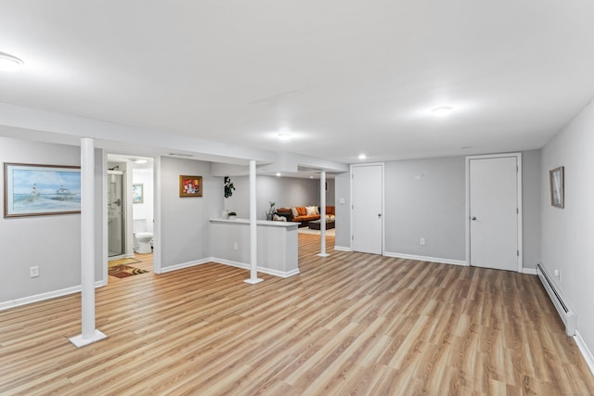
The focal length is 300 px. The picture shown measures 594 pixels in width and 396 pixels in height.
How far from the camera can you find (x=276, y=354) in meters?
2.61

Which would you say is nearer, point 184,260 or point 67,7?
point 67,7

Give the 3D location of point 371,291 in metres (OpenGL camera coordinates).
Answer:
(1.06, -1.33, -4.30)

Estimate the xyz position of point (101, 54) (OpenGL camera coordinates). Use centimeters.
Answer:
(-104, 77, -162)

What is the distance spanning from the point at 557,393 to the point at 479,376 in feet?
1.52

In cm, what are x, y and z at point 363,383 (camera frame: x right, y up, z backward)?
(49, -136, -222)

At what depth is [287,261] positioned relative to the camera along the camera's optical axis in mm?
5074

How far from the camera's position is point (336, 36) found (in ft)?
4.72

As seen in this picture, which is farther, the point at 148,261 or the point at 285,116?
the point at 148,261

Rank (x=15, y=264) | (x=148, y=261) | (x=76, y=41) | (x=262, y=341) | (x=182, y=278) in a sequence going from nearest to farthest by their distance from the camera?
(x=76, y=41), (x=262, y=341), (x=15, y=264), (x=182, y=278), (x=148, y=261)

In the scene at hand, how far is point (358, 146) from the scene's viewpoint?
188 inches

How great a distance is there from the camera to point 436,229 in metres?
6.14

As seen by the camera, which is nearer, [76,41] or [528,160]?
[76,41]

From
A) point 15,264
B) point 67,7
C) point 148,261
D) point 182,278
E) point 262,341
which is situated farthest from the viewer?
point 148,261

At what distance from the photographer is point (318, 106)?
258cm

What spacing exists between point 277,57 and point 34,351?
3208mm

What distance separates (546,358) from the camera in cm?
253

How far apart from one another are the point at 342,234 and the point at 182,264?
3.76 meters

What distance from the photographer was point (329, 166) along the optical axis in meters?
6.55

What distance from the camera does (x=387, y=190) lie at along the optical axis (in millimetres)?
6770

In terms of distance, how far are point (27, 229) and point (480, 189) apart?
7.09 meters

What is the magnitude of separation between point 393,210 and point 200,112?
5044 millimetres

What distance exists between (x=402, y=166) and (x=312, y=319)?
4.35 m
